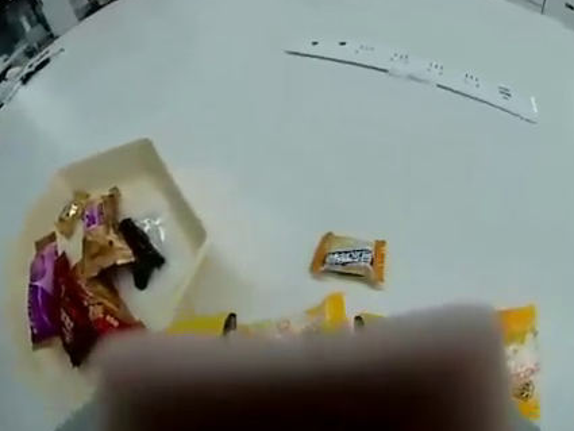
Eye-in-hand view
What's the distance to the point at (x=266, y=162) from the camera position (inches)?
About 8.3 in from the camera.

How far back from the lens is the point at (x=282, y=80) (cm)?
Its depth is about 26.7 cm.

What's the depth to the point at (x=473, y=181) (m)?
0.173 m, roughly.

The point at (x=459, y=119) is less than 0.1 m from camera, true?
Nope.

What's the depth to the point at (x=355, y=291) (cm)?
That's 15.2 cm.

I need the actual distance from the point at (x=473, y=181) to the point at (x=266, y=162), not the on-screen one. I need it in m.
Around 0.154 m.

